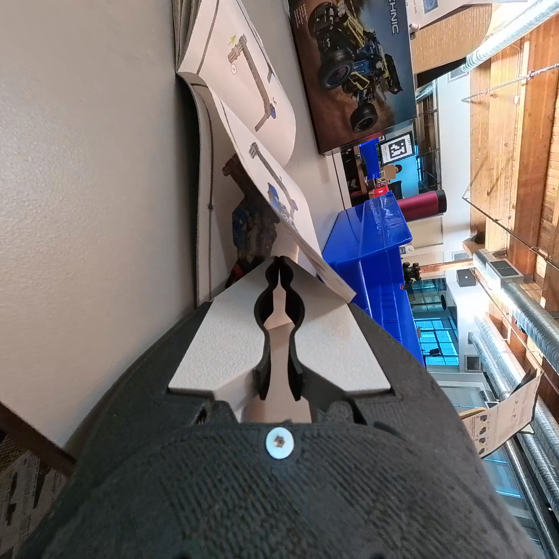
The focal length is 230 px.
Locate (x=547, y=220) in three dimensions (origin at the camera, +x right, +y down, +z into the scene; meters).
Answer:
(4.827, -1.063, 4.228)

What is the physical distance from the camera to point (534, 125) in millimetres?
3921

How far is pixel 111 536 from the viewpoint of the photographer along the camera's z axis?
38 millimetres

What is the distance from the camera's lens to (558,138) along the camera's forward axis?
376.5 cm

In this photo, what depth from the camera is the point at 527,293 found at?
4030mm

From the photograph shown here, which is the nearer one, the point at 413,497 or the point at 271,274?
the point at 413,497

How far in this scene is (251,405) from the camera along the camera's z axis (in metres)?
0.13

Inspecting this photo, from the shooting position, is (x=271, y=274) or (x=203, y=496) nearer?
(x=203, y=496)

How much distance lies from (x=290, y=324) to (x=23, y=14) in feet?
0.60

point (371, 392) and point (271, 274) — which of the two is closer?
point (371, 392)

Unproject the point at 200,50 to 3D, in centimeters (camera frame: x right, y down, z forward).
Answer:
(-3.9, -11.3, 11.5)

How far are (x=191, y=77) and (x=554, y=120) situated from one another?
6333 millimetres

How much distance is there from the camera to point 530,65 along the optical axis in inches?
140.69

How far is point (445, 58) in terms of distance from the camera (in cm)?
41.1

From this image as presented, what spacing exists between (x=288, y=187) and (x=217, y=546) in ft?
0.53

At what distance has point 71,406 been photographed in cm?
6.1

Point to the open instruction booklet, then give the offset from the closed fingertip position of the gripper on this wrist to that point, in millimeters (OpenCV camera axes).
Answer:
(242, 90), offset (-23, -99, -12)

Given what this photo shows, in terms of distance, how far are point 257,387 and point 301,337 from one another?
0.069 feet
